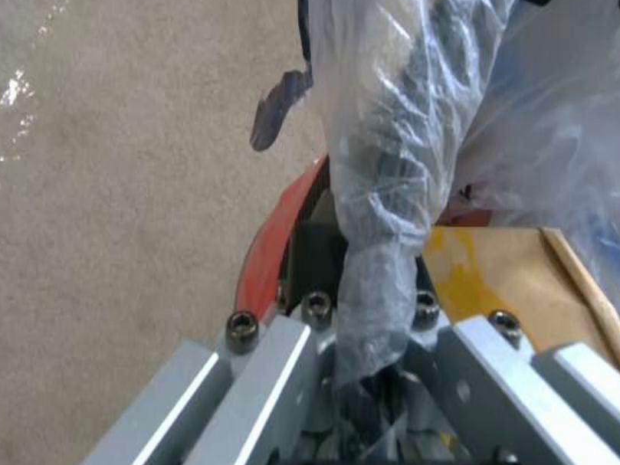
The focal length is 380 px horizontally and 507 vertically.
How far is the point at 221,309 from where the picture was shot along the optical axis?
1.495ft

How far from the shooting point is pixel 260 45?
0.613 meters

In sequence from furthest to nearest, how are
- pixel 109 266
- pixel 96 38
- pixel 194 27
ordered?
1. pixel 194 27
2. pixel 96 38
3. pixel 109 266

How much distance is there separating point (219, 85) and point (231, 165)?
102 millimetres

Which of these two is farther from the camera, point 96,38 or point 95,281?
point 96,38

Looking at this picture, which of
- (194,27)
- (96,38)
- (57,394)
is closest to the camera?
(57,394)

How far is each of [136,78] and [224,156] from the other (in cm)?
13.9

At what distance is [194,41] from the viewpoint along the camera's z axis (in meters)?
0.557

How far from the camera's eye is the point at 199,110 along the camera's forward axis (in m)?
0.524

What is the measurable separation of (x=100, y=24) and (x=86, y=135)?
13.3cm

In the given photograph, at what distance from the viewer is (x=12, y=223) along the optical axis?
38.7 centimetres

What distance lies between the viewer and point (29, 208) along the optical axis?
39.7cm

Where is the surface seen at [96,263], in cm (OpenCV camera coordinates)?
(-23.4, 2.6, 41.1)

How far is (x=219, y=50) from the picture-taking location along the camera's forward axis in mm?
572

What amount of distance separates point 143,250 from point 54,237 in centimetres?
9.0

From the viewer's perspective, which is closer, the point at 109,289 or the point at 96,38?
the point at 109,289

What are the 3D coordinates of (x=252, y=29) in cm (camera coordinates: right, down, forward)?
(-9.6, -25.5, 61.7)

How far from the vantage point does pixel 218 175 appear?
508mm

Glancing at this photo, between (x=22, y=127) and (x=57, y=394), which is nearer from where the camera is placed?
(x=57, y=394)

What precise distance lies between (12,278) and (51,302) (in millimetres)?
40

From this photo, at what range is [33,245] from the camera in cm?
38.8

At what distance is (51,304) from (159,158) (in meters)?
0.175

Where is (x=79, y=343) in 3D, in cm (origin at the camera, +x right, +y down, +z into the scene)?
(-23.4, 8.5, 38.1)
